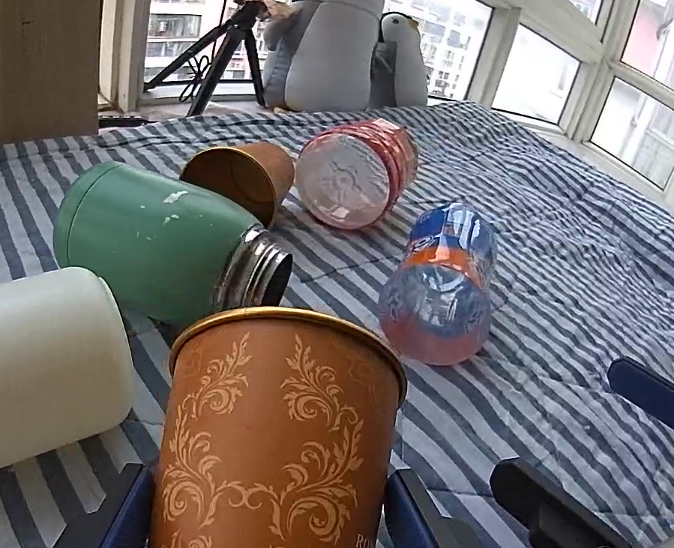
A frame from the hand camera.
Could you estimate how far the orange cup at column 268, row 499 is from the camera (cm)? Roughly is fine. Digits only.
8
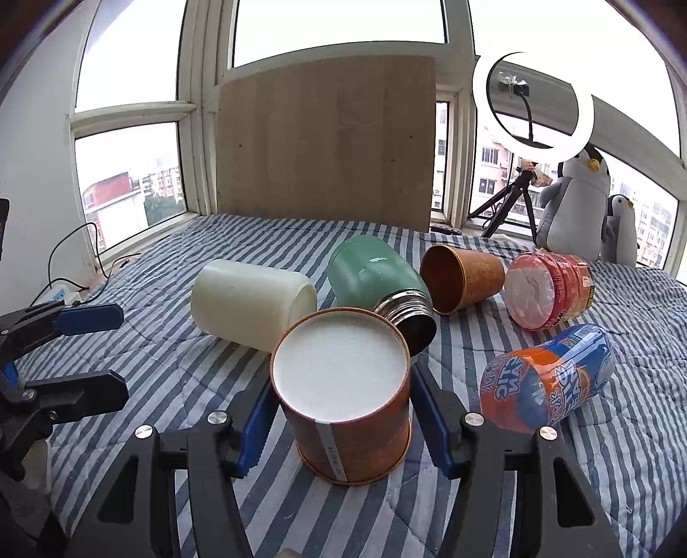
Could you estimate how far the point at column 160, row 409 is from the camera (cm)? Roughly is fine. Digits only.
16
